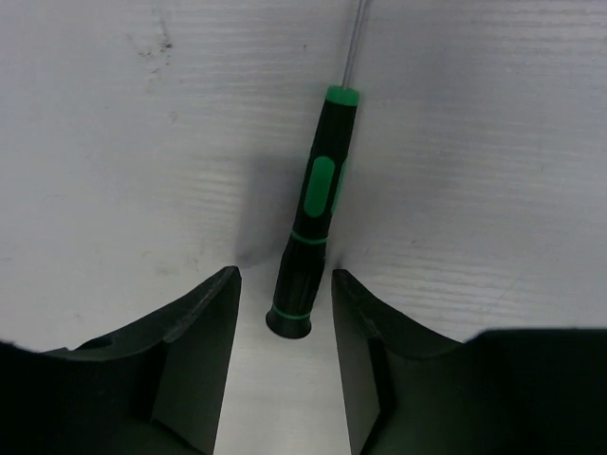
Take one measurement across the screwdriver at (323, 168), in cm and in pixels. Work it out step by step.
Real size ≈ 1.2 cm
Edges: (307, 165), (344, 173)
Size in the image = √((344 − 307)² + (173 − 165)²) = 38 px
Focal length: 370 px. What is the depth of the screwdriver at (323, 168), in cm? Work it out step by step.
Distance = focal length × real size / size in the image = 370 × 1.2 / 38 = 11.7 cm
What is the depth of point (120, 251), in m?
0.154
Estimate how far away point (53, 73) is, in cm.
11.5
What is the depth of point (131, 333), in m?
0.081
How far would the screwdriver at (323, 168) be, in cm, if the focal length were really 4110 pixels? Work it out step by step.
Distance = focal length × real size / size in the image = 4110 × 1.2 / 38 = 129.8 cm
